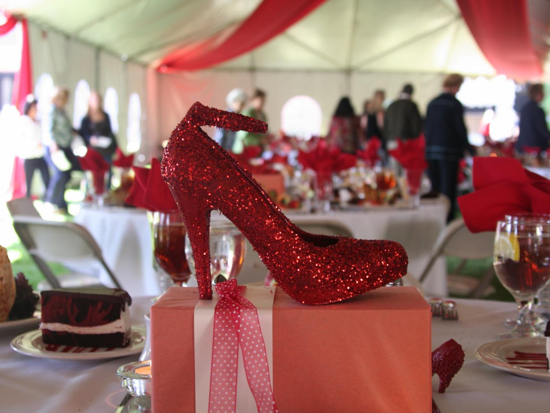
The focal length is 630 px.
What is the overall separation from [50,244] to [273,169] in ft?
4.40

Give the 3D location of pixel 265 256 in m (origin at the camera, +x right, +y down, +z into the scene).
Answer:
(-0.01, 0.05, 0.69)

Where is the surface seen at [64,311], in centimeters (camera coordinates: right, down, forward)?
(-30, 15, 89)

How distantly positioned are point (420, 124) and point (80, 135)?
4.27m

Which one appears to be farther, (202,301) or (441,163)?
(441,163)

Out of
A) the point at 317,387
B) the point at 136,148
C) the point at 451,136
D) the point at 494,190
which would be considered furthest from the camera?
the point at 136,148

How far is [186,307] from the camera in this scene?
617 millimetres

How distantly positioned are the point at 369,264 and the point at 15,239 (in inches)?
223

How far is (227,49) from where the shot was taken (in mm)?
8753

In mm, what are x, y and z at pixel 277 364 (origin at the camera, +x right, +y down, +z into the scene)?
(2, 154, 616)

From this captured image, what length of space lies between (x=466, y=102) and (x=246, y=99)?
14.4 m

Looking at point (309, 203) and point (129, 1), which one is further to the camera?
point (129, 1)

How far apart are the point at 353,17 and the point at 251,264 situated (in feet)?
35.5

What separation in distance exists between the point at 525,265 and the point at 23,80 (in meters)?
8.25

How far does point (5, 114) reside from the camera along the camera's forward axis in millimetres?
8228

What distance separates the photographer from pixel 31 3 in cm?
742

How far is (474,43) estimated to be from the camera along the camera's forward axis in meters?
13.0

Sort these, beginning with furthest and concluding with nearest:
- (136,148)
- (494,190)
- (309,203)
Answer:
(136,148)
(309,203)
(494,190)

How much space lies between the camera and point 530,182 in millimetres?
1064

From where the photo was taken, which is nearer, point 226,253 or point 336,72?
point 226,253

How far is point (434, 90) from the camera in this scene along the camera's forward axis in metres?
15.1

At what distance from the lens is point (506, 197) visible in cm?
107

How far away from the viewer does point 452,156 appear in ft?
18.6
